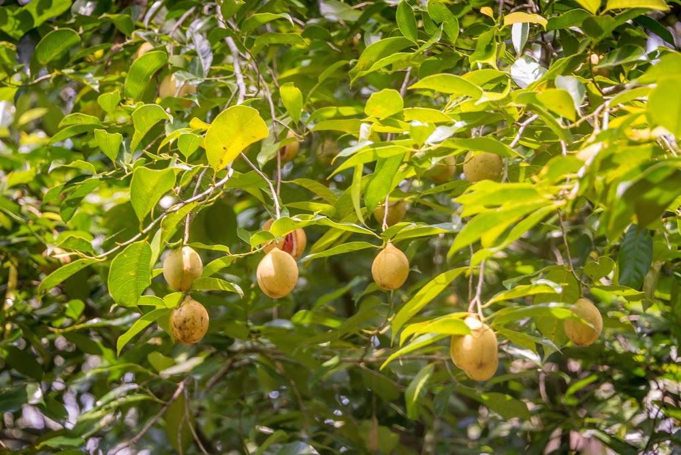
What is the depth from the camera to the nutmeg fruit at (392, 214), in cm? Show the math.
Edge pixels: (372, 212), (406, 212)
Actual size across the view: about 4.7 cm
Size in pixels = 406 - 372 = 34 px
Focal length: about 1990 px
Distance from the camera = focal length * actual size / size in pixels = 1990 * 4.7 / 34 = 275.1 cm
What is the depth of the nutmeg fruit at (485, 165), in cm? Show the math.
Edge pixels: (462, 167), (503, 167)
Actual size across the view: about 5.3 cm
Size in pixels = 503 - 462 = 41 px
Distance from the camera = focal length * actual size / size in pixels = 1990 * 5.3 / 41 = 257.2 cm
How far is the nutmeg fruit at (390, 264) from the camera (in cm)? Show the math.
Edge pixels: (404, 254), (376, 284)
Actual size across the view: about 5.4 cm
Size in pixels = sqrt((404 - 376)^2 + (284 - 254)^2) = 41 px
Distance from the camera = focal length * actual size / size in pixels = 1990 * 5.4 / 41 = 262.1 cm
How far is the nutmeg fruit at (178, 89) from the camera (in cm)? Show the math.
Edge pixels: (161, 80), (195, 92)
Actual size across the view: about 5.3 cm
Size in pixels = sqrt((195 - 161)^2 + (92 - 80)^2) = 36 px
Distance from the camera = focal length * actual size / size in pixels = 1990 * 5.3 / 36 = 293.0 cm
